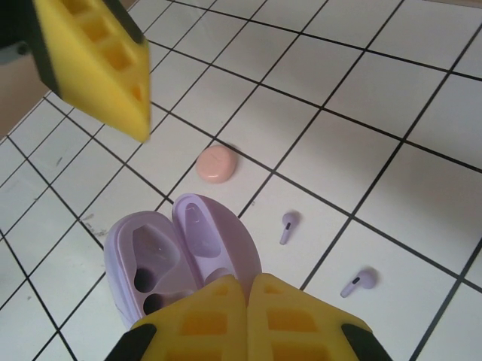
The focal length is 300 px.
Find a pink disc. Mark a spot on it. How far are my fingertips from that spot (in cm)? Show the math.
Where the fingertips would meet: pixel (247, 293), depth ≈ 9.3 cm
Pink disc: pixel (216, 161), depth ≈ 35.5 cm
Forward = object depth - fingertip depth = 35.5 - 9.3 = 26.2 cm
Right of the fingertips ≈ -3.1 cm
Down from the fingertips ≈ -6.1 cm
Distance = √(forward² + right² + down²) = √(26.2² + (-3.1)² + (-6.1)²) = 27.1 cm
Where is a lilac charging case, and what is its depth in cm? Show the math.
Pixel: (160, 259)
Edges: (106, 272), (252, 239)
Size in pixels = √((252 - 106)² + (272 - 239)²) = 150 px
Physical size ≈ 4.6 cm
Depth = focal length · physical size / size in pixels = 300 · 4.6 / 150 = 9.2 cm
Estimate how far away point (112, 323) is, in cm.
33.1
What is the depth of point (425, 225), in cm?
27.1
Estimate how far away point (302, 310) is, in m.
0.07
